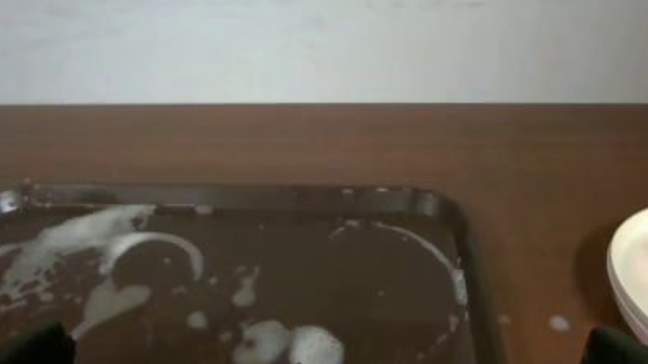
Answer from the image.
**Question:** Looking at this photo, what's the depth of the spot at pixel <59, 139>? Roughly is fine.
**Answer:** 581 millimeters

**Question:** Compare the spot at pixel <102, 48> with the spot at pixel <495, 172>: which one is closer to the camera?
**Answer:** the spot at pixel <495, 172>

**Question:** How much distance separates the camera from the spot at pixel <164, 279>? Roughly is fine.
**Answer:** 370 millimeters

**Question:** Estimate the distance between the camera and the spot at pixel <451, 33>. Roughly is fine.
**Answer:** 575 millimeters

